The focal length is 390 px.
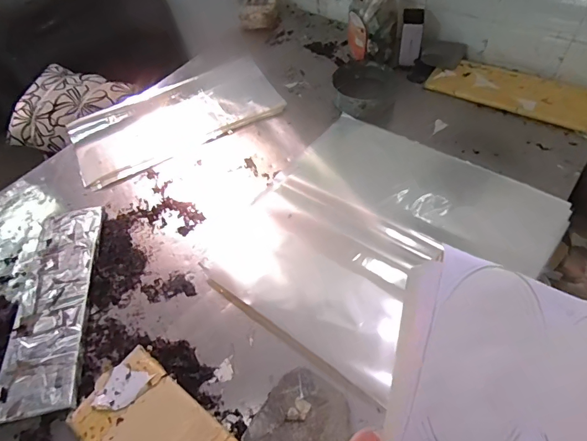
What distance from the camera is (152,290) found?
80.7 centimetres

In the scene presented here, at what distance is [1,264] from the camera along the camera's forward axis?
35.27 inches

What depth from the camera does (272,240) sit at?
86.9 cm

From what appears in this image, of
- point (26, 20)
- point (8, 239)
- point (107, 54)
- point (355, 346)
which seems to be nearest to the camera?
point (355, 346)

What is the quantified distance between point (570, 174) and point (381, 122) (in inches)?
18.43

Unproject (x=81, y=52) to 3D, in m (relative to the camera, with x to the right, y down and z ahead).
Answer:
(-1.017, -0.802, 1.877)

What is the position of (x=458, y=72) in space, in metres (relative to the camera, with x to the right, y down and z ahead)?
(0.478, -0.429, 1.138)

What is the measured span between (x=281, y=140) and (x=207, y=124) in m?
0.221

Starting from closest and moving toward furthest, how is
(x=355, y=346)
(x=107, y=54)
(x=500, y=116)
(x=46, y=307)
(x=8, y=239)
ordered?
(x=355, y=346), (x=46, y=307), (x=8, y=239), (x=500, y=116), (x=107, y=54)

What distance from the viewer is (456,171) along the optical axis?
3.157 ft

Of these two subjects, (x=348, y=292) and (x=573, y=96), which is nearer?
(x=348, y=292)

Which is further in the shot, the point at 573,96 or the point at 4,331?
the point at 573,96

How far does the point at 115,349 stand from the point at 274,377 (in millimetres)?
307

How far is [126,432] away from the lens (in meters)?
0.636

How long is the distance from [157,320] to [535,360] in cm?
64.1

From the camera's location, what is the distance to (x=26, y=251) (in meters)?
0.903

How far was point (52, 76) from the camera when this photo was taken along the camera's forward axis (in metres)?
1.500

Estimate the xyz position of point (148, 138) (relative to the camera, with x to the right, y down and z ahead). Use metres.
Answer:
(-0.402, -0.228, 1.087)

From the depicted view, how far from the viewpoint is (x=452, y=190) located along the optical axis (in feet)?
3.244

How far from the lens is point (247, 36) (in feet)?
4.488

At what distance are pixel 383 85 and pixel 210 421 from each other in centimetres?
100.1

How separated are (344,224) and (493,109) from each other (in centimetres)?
58.7

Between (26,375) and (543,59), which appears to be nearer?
(26,375)
